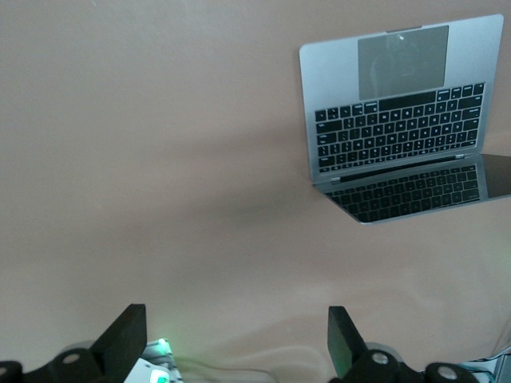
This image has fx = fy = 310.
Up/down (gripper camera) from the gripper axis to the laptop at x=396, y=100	Up
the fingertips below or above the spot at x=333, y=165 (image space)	Below
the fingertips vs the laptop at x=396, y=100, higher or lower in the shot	Lower
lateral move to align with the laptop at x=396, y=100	0.223 m right
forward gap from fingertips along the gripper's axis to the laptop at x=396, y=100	0.327 m
